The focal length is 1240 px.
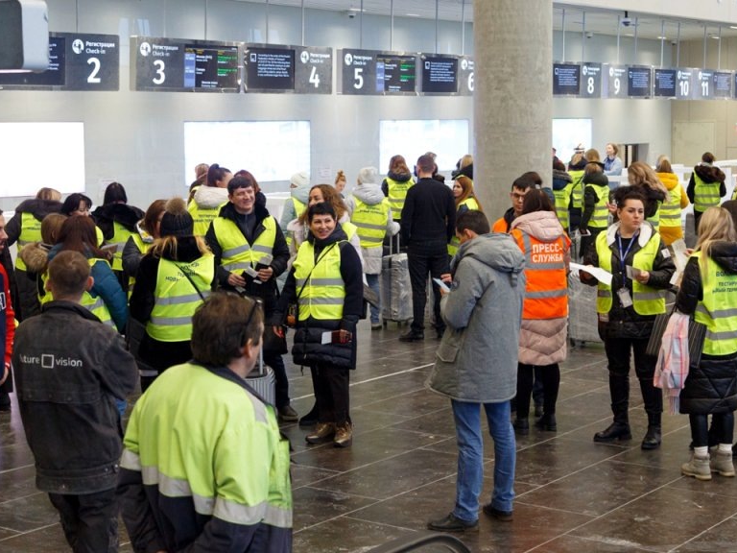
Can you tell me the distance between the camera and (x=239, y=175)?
8192 mm

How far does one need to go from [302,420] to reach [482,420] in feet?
4.16

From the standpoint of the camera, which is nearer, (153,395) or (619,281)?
(153,395)

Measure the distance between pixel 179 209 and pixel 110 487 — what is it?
2822 mm

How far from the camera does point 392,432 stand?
27.7ft

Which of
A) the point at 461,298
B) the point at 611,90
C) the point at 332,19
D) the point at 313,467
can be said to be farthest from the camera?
the point at 611,90

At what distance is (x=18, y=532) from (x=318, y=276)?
94.2 inches

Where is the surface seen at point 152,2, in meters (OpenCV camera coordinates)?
(-2.62, -3.32, 15.03)

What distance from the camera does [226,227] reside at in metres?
8.22

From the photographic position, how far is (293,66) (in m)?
15.5

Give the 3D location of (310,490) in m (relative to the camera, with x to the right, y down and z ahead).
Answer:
(-0.33, 1.22, 7.07)

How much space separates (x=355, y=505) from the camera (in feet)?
22.2

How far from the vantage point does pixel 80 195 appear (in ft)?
30.1

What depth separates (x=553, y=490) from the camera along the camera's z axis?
23.1 feet

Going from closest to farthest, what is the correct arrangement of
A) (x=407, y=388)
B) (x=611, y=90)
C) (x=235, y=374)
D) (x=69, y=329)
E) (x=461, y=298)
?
(x=235, y=374), (x=69, y=329), (x=461, y=298), (x=407, y=388), (x=611, y=90)

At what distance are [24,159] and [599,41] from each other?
13664 mm

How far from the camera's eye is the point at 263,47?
49.6ft

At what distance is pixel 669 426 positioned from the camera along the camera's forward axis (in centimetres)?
856

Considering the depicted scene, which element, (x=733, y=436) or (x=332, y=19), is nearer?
(x=733, y=436)

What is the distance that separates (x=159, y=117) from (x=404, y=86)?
144 inches

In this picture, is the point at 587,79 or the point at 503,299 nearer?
the point at 503,299

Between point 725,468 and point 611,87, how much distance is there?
14999mm

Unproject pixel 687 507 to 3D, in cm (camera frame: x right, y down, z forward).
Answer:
(174, 126, 671)
